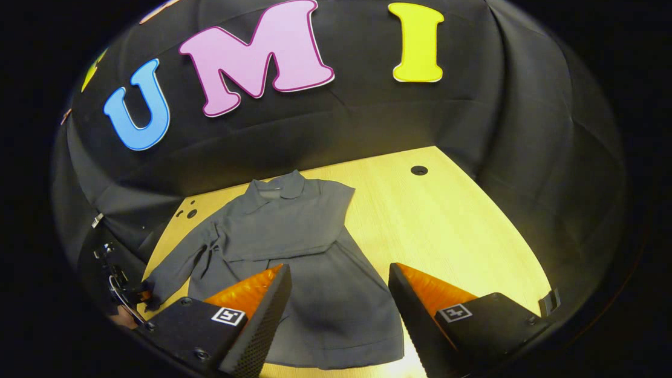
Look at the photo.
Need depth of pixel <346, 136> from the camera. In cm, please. Looks like 58 centimeters.
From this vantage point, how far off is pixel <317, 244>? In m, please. 0.39 meters, roughly.
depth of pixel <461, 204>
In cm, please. Looks like 42 centimeters.
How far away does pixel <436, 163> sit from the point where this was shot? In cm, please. It's roughly 58 centimeters from the lens.
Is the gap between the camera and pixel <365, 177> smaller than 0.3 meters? No.
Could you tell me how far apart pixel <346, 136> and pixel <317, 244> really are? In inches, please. Looks like 15 inches.
